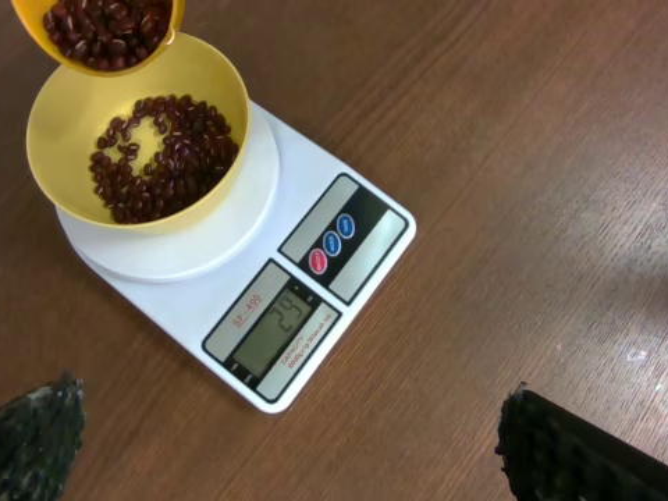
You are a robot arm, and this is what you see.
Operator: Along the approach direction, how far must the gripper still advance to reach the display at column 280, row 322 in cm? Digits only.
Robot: 15.5
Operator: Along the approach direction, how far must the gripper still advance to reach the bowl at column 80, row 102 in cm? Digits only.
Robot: 20.4
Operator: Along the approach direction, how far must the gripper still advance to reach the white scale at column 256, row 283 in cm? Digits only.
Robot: 16.8
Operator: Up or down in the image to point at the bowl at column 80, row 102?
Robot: up
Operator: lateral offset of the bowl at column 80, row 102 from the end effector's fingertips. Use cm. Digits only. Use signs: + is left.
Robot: +12.8
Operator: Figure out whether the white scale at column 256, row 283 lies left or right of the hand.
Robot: left
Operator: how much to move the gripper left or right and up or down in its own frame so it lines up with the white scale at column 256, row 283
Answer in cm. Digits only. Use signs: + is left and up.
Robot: +2.5, -6.6
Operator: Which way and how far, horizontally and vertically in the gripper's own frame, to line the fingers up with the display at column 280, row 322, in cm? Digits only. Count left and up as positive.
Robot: +1.1, -8.6
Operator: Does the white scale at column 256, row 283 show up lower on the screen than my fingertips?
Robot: no
